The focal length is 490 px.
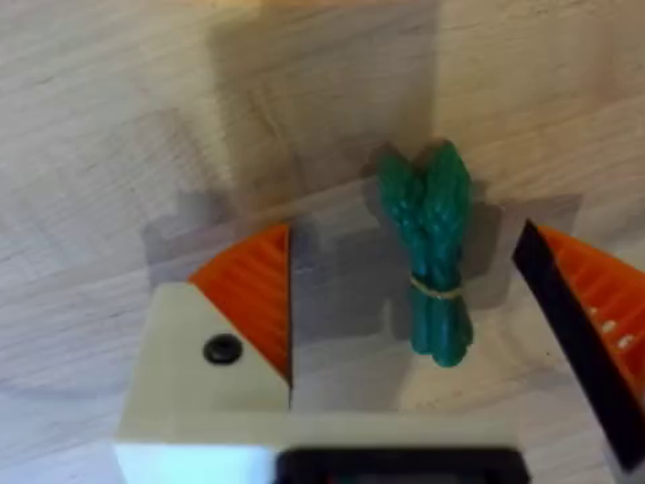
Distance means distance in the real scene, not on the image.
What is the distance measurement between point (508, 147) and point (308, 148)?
7.9 cm

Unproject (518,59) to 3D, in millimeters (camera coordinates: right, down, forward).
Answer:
(70, -66, 183)

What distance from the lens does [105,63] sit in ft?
0.506

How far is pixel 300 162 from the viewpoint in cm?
18.2

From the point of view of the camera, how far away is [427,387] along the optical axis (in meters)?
0.233

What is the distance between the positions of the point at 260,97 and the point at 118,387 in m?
0.139

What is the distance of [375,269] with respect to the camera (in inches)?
8.21

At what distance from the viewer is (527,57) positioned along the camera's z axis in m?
0.184

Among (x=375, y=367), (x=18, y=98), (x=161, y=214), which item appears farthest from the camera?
(x=375, y=367)

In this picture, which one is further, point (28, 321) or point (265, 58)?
point (28, 321)

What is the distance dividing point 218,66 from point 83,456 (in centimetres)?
18.3

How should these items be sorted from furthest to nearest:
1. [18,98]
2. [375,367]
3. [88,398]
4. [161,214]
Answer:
[375,367] → [88,398] → [161,214] → [18,98]

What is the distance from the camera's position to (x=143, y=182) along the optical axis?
6.79 inches

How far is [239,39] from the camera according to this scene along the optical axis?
160 millimetres

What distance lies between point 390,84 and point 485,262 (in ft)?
0.312

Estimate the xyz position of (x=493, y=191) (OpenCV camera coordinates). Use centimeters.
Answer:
(6.9, -2.0, 20.5)

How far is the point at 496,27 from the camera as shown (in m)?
0.177

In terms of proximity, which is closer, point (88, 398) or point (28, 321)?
point (28, 321)

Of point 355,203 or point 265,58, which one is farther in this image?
point 355,203

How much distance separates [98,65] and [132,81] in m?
0.011

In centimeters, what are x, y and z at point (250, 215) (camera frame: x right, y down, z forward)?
(-2.8, -1.0, 18.6)

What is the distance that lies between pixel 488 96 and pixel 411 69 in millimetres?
32

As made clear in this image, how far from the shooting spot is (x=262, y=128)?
0.174 metres
